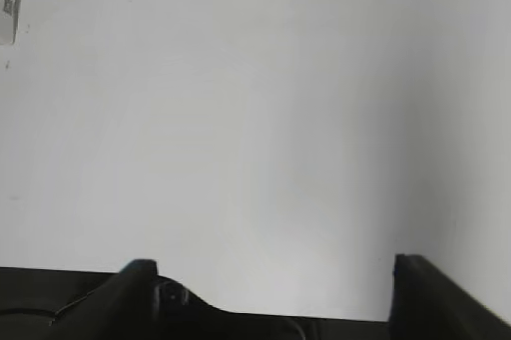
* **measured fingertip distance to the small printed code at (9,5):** 362 mm
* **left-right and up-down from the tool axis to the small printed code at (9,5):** left by 195 mm and up by 47 mm
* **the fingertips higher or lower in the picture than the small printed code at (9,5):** lower
